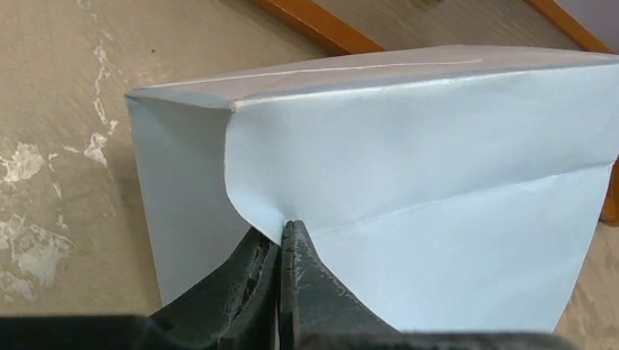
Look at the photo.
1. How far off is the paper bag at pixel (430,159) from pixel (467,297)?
approximately 0.092 meters
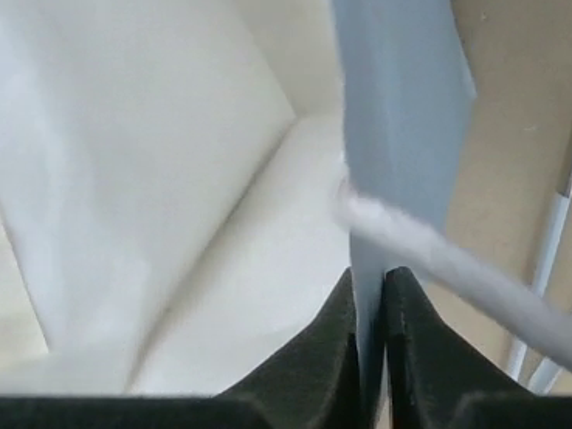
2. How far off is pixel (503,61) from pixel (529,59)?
approximately 0.013 meters
